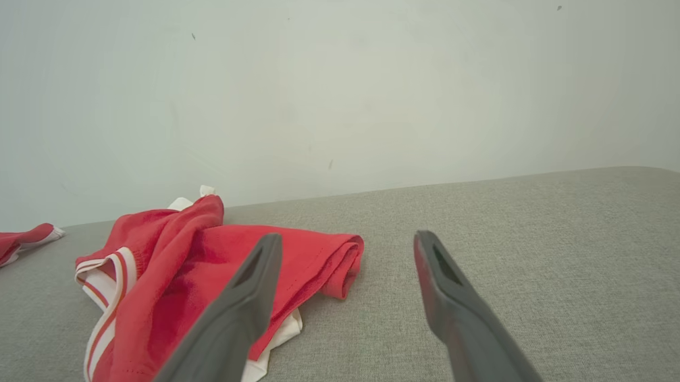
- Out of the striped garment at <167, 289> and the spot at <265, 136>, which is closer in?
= striped garment at <167, 289>
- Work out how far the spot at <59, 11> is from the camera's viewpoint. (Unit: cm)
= 61.1
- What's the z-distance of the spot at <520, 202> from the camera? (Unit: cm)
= 35.4
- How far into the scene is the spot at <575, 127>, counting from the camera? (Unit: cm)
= 54.3
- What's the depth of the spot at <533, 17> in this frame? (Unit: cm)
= 50.4
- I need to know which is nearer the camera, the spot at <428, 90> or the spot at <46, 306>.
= spot at <46, 306>
